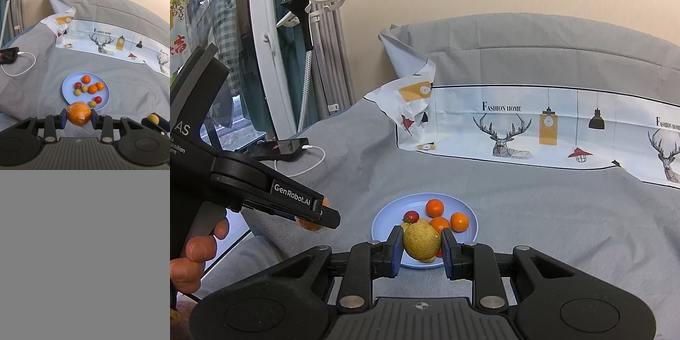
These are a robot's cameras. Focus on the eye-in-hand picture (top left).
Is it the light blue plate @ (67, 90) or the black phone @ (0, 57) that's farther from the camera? The light blue plate.
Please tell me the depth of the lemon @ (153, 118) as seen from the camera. About 128 mm.
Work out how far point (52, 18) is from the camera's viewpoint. About 484 mm.
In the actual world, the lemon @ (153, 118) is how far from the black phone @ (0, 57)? About 432 mm.
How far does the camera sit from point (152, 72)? About 587 mm.
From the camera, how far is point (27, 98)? About 286 mm.
